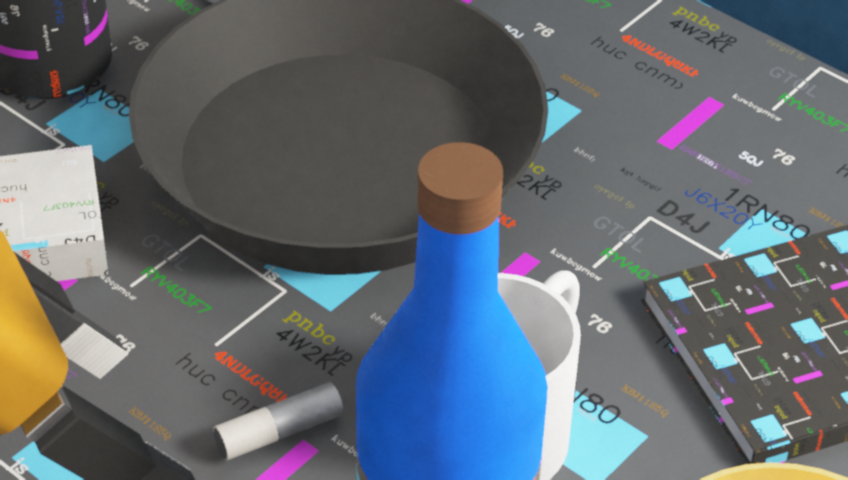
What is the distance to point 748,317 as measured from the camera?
101.8cm

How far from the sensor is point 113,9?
1.224 m

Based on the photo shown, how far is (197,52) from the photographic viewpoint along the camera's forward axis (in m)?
1.148

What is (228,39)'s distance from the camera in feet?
3.814

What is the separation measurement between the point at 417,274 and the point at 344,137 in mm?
439

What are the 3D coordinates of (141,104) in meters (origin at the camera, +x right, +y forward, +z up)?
(-0.162, 1.096, 0.078)

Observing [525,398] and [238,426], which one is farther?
[238,426]

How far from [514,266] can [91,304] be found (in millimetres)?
234

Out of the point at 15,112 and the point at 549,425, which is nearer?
the point at 549,425

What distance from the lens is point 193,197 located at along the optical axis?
109.4 cm

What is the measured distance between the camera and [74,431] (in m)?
0.753

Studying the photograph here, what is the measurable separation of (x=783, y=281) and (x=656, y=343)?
7.9 centimetres

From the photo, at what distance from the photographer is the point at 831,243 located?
1060 millimetres

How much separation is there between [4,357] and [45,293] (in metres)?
0.118

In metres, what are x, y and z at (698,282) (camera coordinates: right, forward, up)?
(0.149, 1.036, -0.023)

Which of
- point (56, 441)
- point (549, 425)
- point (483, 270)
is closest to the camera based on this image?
point (483, 270)

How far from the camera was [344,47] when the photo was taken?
1.188m

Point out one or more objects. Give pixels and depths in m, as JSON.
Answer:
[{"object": "bottle", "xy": [453, 346], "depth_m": 0.710}, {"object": "pan", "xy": [328, 120], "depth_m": 1.144}]
